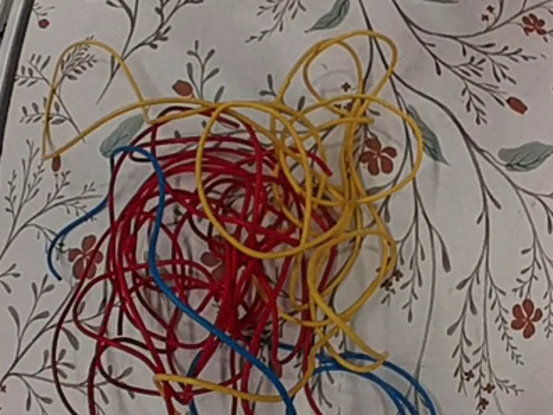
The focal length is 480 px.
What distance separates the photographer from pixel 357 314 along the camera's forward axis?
17.5 cm

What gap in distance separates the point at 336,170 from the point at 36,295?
0.475ft

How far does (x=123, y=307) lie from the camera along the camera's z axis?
0.616ft

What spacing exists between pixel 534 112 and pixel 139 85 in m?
0.178

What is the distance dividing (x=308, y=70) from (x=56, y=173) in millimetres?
125

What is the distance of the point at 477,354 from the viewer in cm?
16.4

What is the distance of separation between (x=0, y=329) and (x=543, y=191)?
0.824 feet

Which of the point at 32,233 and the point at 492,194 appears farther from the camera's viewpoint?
the point at 32,233

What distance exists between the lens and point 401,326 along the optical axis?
0.562 ft

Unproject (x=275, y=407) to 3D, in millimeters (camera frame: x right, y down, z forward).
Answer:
(-2, 76, 171)

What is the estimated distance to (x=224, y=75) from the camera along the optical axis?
0.673ft

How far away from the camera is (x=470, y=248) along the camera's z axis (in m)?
0.174

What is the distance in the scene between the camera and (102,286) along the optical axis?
0.632ft

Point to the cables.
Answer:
(244, 256)

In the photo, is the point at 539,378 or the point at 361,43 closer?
the point at 539,378

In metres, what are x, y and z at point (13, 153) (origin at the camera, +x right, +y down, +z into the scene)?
(-0.134, -0.027, 0.215)

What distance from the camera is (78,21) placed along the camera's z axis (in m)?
0.227

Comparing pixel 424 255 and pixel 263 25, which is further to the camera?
pixel 263 25
